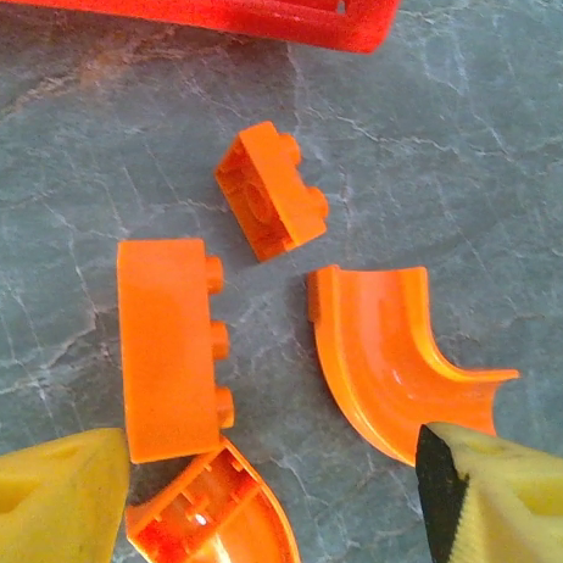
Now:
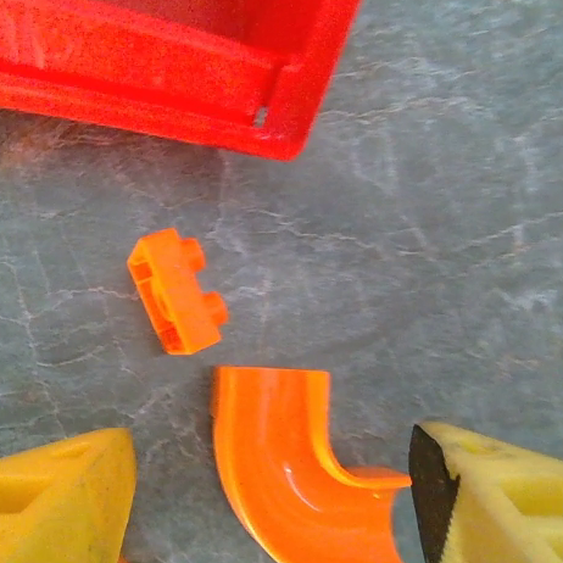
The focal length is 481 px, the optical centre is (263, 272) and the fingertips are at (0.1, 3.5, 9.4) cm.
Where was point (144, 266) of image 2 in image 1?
[235, 170]
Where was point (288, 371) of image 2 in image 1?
[384, 272]
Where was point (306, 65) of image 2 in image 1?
out of view
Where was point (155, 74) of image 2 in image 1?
out of view
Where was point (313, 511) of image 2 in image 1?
[421, 406]
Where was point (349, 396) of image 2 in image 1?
[439, 299]
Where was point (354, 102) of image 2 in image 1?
[418, 1]
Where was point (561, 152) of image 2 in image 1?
out of view
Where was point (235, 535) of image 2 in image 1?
[343, 436]
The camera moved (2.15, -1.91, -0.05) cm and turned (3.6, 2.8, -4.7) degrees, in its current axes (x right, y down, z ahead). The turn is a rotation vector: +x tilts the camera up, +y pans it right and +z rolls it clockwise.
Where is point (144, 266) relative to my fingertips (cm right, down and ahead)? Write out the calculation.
In image 1: (235, 170)
Lens distortion: small
Corrected for the turn = (235, 170) rotated by (-3.6, -2.8, 4.7) degrees = (219, 198)
Parallax in x = 219 - 144 = 75 px
Pixels from centre = 219 - 263 = -44 px
Depth = (focal length * move right - pixels from centre * move ahead) / parallax = (481 * 2.15 - (-44) * (-0.05)) / 75 = (1034.15 - 2.2) / 75 = 1031.95 / 75 = 13.8 cm
Right of the camera = (x - centre x) * depth / focal length = (144 - 263) * 13.8 / 481 = -3.4 cm
Down from the camera = (y - centre y) * depth / focal length = (266 - 272) * 13.8 / 481 = -0.2 cm
Offset = (right, down, depth) - fingertips = (-3.4, -0.2, 13.8) - (0.1, 3.5, 9.4) = (-3.5, -3.7, 4.4) cm
Between the fingers? no
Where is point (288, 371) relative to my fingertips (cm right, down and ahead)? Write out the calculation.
In image 1: (384, 272)
Lens distortion: small
Corrected for the turn = (384, 272) rotated by (-3.6, -2.8, 4.7) degrees = (358, 311)
Parallax in x = 358 - 288 = 70 px
Pixels from centre = 358 - 263 = 95 px
Depth = (focal length * move right - pixels from centre * move ahead) / parallax = (481 * 2.15 - 95 * (-0.05)) / 70 = (1034.15 - (-4.75)) / 70 = 1038.9 / 70 = 14.8 cm
Right of the camera = (x - centre x) * depth / focal length = (288 - 263) * 14.8 / 481 = 0.8 cm
Down from the camera = (y - centre y) * depth / focal length = (371 - 272) * 14.8 / 481 = 3.0 cm
Offset = (right, down, depth) - fingertips = (0.8, 3.0, 14.8) - (0.1, 3.5, 9.4) = (0.7, -0.5, 5.4) cm
Between the fingers? no
